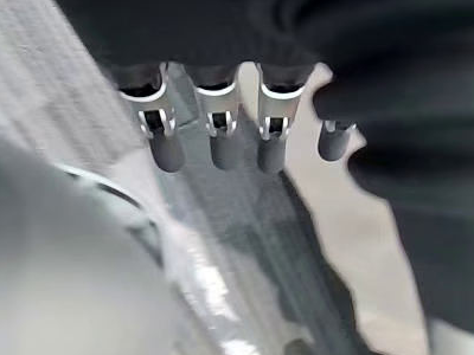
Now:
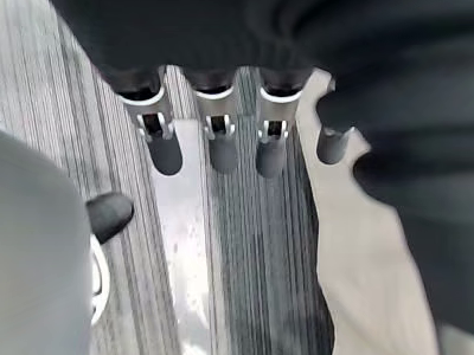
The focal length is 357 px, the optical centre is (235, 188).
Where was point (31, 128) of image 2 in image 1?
out of view
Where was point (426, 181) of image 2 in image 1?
on the gripper
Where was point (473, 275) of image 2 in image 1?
on the gripper
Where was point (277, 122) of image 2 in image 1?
on the gripper
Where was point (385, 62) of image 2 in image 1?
on the gripper
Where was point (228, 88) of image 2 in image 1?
on the gripper
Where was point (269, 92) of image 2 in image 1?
on the gripper
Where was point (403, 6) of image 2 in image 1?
on the gripper
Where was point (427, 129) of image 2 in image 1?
on the gripper
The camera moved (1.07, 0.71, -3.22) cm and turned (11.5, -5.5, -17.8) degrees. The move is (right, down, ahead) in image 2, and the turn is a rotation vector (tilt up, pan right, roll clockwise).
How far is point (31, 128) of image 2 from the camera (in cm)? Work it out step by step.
Same point in image 1: out of view, so can't triangulate
Estimated depth ≈ 50.3 cm
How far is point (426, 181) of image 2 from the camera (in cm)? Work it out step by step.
Same point in image 1: it moves with the camera, so can't triangulate
Estimated depth ≈ 5.8 cm
